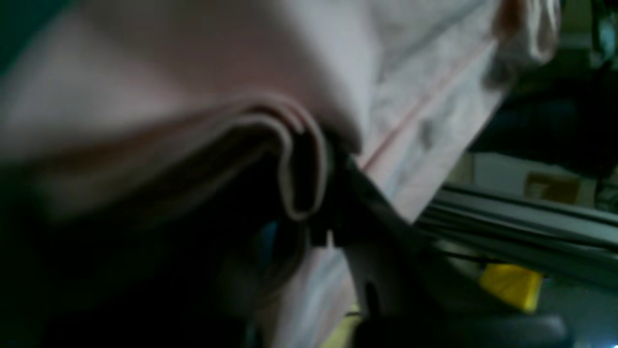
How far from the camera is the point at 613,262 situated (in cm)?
23.6

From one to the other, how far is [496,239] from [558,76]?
809mm

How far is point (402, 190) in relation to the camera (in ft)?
0.66

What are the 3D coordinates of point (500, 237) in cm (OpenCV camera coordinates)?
(21.1, 6.8, 29.5)

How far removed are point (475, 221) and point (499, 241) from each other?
0.03 m

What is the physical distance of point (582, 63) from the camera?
2.318 feet

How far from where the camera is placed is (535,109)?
2.543 ft

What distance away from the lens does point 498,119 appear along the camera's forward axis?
2.792 ft

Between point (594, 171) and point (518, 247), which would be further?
point (594, 171)

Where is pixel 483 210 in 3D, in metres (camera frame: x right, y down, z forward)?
(0.205, 0.042, 0.316)

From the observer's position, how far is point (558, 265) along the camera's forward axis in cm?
26.6

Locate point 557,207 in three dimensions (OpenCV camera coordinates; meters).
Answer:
(0.269, 0.034, 0.286)

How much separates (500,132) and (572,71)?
0.24 metres

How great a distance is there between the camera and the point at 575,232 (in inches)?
10.19

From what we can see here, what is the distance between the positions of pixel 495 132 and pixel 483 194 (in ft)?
2.19

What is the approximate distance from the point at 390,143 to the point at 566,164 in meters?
0.91

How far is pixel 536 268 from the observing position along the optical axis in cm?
28.2

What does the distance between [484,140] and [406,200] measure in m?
0.87

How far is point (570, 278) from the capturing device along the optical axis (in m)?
0.26
